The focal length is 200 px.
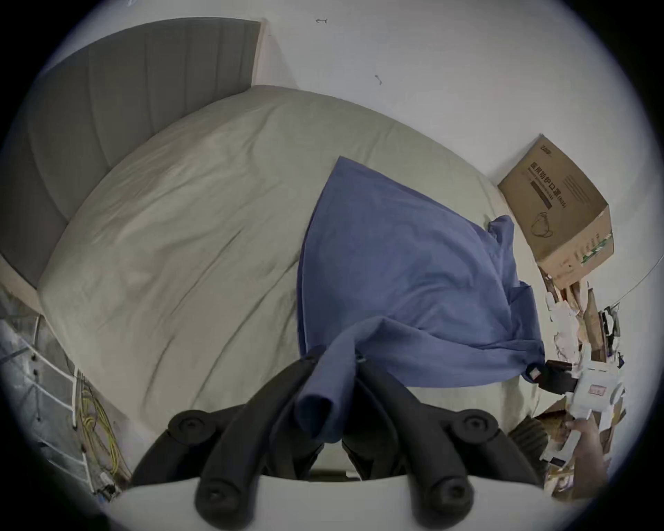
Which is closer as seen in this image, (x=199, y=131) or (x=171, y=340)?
(x=171, y=340)

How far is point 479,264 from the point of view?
0.987ft

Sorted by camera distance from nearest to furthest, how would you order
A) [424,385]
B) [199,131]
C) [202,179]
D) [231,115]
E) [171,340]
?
[171,340] < [424,385] < [202,179] < [199,131] < [231,115]

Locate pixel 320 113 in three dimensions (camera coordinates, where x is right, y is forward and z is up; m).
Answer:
(-0.041, 0.527, 0.511)

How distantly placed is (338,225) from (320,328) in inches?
5.92

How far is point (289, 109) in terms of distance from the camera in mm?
495

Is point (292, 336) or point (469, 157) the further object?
point (469, 157)

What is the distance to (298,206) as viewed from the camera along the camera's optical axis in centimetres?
28.5

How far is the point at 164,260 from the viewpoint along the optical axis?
0.189 m

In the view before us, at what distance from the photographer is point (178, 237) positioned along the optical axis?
208 millimetres

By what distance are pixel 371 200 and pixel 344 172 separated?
0.087 meters

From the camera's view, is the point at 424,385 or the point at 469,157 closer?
the point at 424,385

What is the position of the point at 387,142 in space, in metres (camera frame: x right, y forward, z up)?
(0.175, 0.529, 0.392)

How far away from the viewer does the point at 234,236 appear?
233 millimetres

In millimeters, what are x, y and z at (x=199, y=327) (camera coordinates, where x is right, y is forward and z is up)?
(-141, 171, -65)

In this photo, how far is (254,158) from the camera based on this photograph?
31.7cm

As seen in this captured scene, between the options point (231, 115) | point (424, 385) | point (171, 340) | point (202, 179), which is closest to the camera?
point (171, 340)

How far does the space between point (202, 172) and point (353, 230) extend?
0.929 ft

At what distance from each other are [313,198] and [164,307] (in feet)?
0.853

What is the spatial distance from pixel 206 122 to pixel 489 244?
0.794m

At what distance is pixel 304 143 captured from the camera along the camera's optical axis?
388 millimetres

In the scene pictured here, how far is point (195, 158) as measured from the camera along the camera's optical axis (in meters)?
0.284
